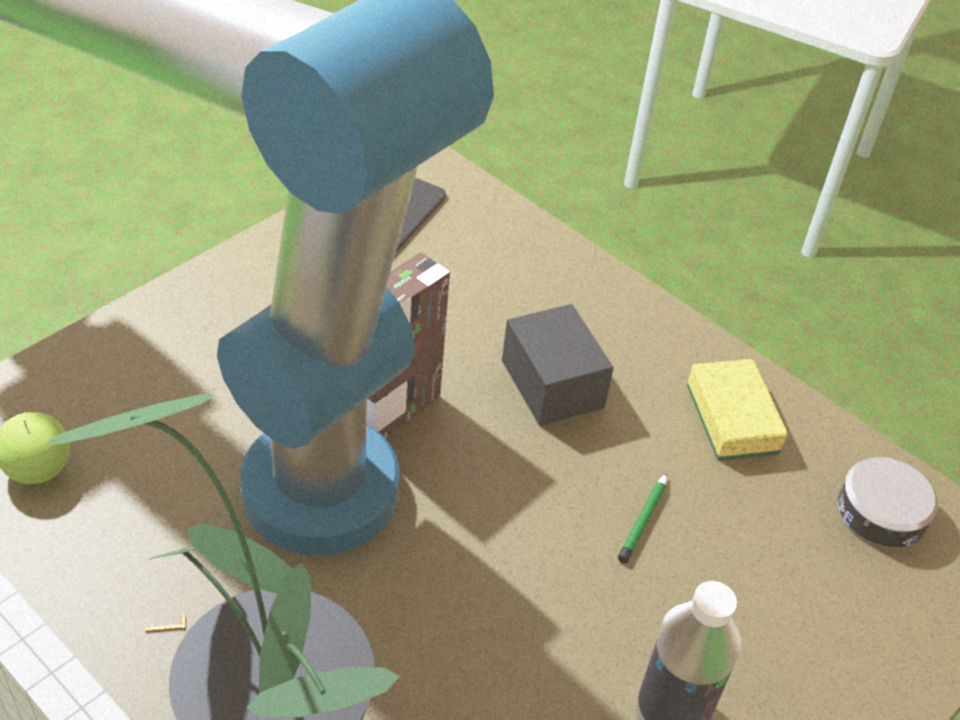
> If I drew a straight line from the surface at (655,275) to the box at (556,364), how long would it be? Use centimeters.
Estimated: 120.3 cm.
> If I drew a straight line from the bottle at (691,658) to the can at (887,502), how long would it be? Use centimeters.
Estimated: 32.9 cm.
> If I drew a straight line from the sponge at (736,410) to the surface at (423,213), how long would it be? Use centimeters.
Estimated: 43.1 cm.
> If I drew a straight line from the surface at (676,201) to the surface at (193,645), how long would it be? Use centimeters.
Estimated: 181.5 cm.
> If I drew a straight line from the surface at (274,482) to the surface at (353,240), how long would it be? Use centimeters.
Estimated: 34.1 cm.
